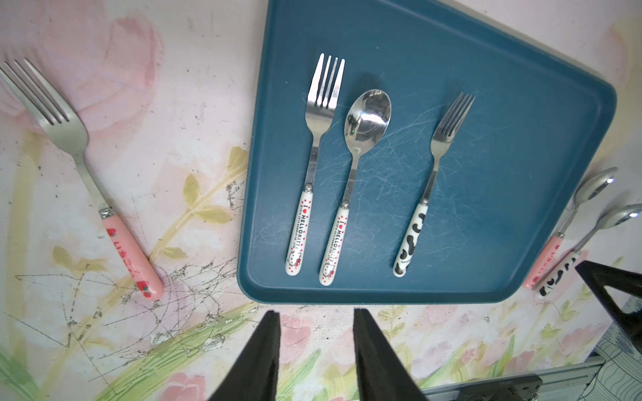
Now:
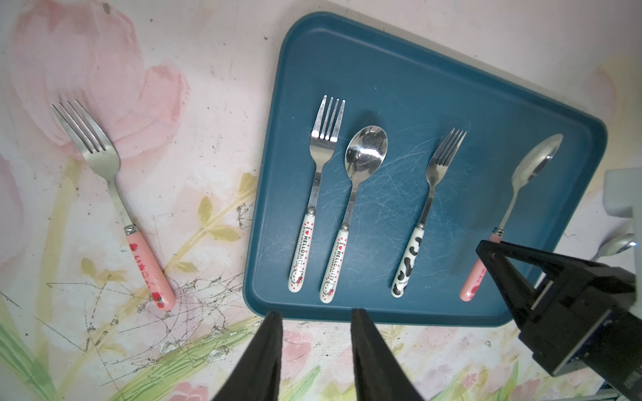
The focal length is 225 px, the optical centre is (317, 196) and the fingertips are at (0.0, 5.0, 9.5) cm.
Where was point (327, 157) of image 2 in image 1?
[324, 127]
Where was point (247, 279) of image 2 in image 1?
[241, 263]
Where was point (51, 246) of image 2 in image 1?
[16, 234]
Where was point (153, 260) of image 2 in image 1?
[135, 246]
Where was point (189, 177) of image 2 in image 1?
[171, 152]
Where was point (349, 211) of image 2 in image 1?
[349, 187]
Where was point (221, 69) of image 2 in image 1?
[201, 23]
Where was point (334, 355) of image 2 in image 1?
[334, 338]
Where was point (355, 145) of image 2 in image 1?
[357, 110]
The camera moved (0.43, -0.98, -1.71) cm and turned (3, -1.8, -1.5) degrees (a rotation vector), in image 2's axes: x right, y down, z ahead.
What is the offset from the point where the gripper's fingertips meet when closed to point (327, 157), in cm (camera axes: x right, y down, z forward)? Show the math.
Match in image 1: (324, 127)
Lens distortion: small, but non-square pixels can throw off triangulation
Estimated depth ~ 20.4 cm
Right of the camera ~ 0.8 cm
Down from the camera ~ -3.3 cm
Offset = (right, down, depth) - fingertips = (0.8, -3.3, 20.4) - (0.0, 5.0, 9.5) = (0.8, -8.3, 10.9) cm
Between the fingers? no
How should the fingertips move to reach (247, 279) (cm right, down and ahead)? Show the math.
Match in image 1: (241, 263)
Lens distortion: small
With the camera's turn undone = (241, 263) rotated by (-3, 1.8, 1.5) degrees = (246, 273)
Parallax in y = 273 - 279 = -6 px, too small to triangulate
Estimated depth ~ 22.4 cm
Right of the camera ~ -7.0 cm
Down from the camera ~ 7.7 cm
Offset = (right, down, depth) - fingertips = (-7.0, 7.7, 22.4) - (0.0, 5.0, 9.5) = (-7.0, 2.7, 12.9) cm
Between the fingers? no
